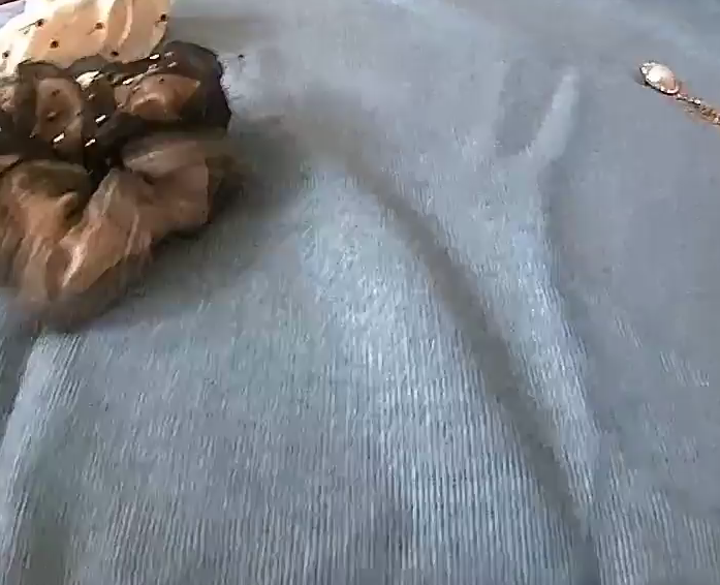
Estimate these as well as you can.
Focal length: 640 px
From the lens, the surface at (304, 212) is about 18.0 cm away.
From where the picture was taken, the surface at (681, 346) is about 15.0 cm away.
From the look of it, the surface at (292, 130) is 21.3 cm from the camera.
Measured point to point, the surface at (374, 504) and the surface at (176, 493) are 3.9 cm apart.
The surface at (656, 328) lies at roughly 15.4 cm from the camera.
Along the camera's viewing axis, the surface at (374, 504) is 11.7 cm out.
The camera sees the surface at (648, 582) at a depth of 10.4 cm.
The depth of the surface at (176, 493) is 11.7 cm.
